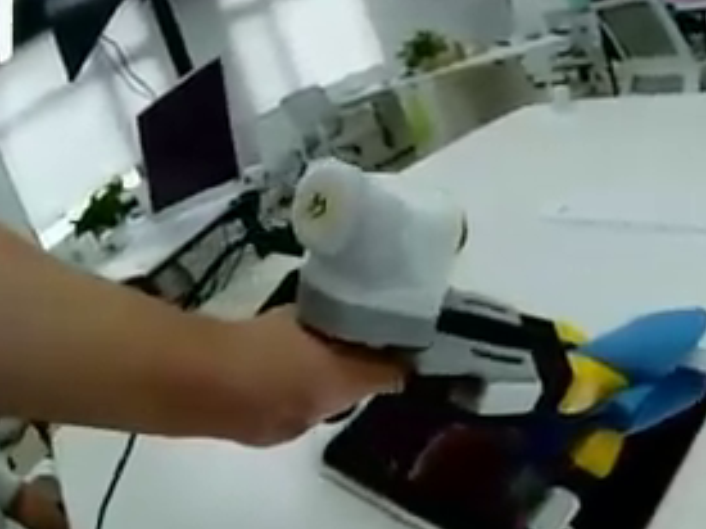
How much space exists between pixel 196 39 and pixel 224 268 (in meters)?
4.220

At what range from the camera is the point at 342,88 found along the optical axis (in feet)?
16.901

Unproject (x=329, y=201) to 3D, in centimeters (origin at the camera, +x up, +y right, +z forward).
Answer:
(2.5, -1.0, 21.5)

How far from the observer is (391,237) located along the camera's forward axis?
22.0 cm

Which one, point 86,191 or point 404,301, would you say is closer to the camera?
point 404,301

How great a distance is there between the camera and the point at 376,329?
23.4cm

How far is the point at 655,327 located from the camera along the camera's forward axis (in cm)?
27.0

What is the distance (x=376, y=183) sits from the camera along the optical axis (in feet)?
0.734

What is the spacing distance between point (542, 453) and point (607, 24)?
2260 millimetres

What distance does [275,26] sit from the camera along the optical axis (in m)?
4.784

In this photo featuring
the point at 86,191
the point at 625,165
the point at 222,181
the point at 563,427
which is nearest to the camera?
the point at 563,427

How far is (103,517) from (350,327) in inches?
14.65

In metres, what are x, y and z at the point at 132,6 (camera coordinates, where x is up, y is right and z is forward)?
(2.327, -2.136, 4.193)

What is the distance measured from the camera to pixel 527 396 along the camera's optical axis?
9.76 inches

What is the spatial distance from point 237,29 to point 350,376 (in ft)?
16.538

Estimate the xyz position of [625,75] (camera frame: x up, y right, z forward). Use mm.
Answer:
(883, 1115, 2067)

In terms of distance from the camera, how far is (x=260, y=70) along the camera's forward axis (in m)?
4.756

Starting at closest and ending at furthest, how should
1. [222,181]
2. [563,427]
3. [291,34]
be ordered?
1. [563,427]
2. [222,181]
3. [291,34]

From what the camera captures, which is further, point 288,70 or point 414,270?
point 288,70

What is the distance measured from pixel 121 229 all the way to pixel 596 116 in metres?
2.368

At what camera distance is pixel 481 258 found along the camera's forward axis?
1.783ft

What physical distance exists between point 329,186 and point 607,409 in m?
0.195
